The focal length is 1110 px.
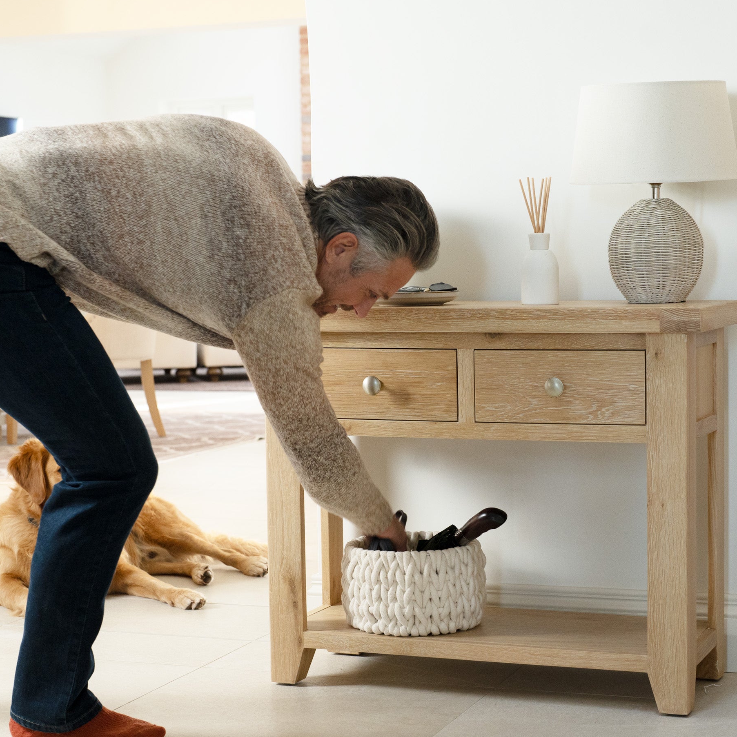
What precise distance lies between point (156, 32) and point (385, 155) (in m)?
5.14

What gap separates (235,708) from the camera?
1989mm

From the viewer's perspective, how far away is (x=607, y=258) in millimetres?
2330

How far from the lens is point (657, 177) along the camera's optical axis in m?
2.04

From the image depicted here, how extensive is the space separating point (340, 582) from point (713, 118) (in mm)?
1202

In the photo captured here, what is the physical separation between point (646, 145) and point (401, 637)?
101cm

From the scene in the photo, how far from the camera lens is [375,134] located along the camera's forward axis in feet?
8.02

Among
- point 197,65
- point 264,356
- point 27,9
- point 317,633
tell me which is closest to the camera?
point 264,356

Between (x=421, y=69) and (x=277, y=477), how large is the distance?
936mm

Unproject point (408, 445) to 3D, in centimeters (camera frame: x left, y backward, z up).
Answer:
(-9, -246, -17)

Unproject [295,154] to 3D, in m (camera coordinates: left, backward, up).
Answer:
(0.64, -9.70, 1.87)

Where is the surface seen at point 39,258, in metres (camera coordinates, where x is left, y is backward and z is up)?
(0.47, -1.57, 0.16)

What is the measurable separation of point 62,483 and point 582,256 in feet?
3.92

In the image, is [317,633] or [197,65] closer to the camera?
[317,633]

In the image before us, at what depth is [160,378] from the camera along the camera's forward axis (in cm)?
901

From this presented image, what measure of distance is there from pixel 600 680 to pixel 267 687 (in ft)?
2.13

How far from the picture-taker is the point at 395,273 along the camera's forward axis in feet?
5.87

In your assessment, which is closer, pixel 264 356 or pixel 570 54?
pixel 264 356

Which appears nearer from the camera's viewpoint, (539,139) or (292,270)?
(292,270)

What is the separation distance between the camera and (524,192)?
91.3 inches

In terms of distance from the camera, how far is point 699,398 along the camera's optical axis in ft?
6.73

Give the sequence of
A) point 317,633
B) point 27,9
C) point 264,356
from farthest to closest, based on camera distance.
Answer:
point 27,9 → point 317,633 → point 264,356

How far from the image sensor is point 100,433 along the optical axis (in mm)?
1625
